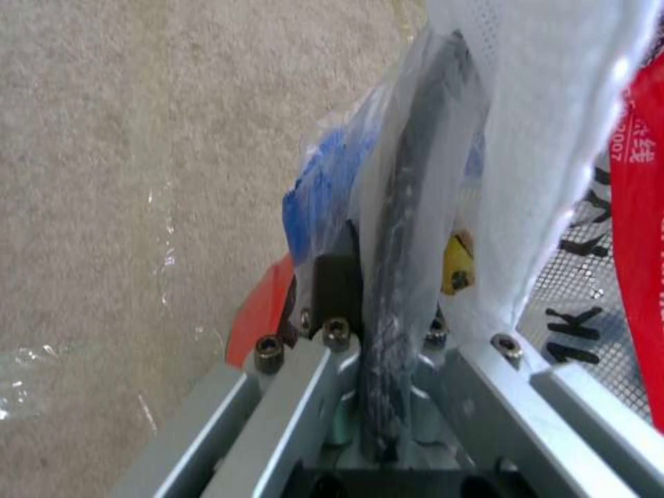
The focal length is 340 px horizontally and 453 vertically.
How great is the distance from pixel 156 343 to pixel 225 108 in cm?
25.1

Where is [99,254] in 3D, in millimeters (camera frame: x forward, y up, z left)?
(331, -5, 230)

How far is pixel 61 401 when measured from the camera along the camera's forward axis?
286 millimetres

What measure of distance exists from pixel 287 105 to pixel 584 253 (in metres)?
0.427

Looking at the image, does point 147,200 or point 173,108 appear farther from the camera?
point 173,108

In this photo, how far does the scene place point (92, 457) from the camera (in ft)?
0.943

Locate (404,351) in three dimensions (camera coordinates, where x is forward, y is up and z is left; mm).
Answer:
(91, -21, -19)

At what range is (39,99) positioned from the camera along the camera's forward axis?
34.2cm

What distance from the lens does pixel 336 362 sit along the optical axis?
0.089m

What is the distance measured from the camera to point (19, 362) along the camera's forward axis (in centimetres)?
27.8

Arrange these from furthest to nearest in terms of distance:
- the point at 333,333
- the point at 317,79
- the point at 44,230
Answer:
the point at 317,79
the point at 44,230
the point at 333,333

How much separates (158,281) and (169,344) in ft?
0.170

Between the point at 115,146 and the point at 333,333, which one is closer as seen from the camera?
the point at 333,333

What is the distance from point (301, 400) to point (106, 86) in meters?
0.432

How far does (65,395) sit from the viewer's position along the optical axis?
0.288 metres

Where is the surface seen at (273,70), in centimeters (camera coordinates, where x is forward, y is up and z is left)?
(53.3, 21.0, 9.3)

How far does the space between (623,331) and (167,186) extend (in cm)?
42.0

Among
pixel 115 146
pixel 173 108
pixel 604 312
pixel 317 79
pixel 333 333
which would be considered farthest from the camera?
pixel 317 79

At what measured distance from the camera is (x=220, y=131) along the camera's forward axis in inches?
17.63

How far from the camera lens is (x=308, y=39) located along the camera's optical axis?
0.601 meters

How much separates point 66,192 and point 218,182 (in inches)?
6.05

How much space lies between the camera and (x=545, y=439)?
6.3 cm

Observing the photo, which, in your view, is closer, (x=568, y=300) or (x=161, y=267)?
(x=568, y=300)
